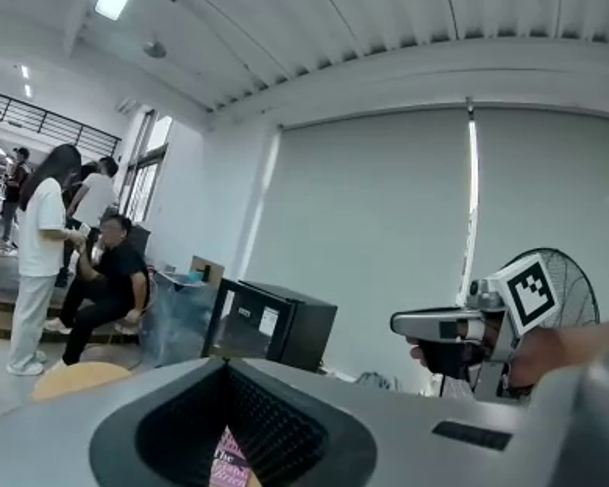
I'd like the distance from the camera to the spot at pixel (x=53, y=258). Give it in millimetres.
Its depth is about 858 millimetres.
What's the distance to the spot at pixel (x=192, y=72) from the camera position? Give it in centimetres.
196.1 centimetres.
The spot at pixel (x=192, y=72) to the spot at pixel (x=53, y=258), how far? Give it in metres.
Close to 2.253 metres.
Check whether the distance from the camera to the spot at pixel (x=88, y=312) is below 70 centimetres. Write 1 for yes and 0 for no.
0
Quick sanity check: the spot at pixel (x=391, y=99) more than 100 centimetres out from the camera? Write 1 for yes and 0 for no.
1
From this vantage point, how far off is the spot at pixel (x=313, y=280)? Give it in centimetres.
Somewhere near 193.8 centimetres.
